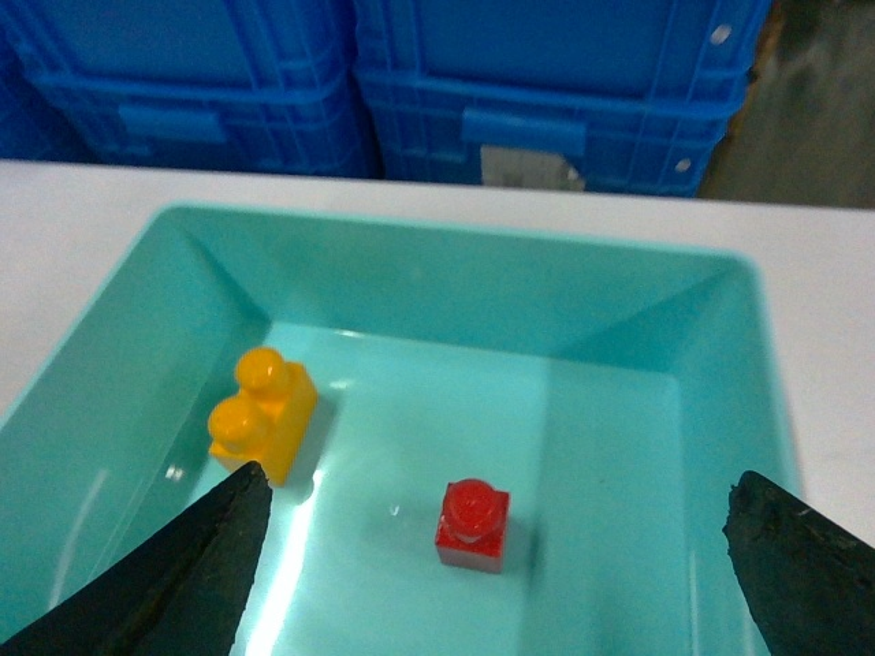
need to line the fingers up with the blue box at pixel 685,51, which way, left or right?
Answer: Right.
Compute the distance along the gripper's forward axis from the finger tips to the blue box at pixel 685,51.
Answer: 0.366 m.
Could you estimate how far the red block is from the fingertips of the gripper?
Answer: 0.148 m.
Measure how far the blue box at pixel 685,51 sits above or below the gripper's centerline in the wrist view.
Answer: 0.054 m up.
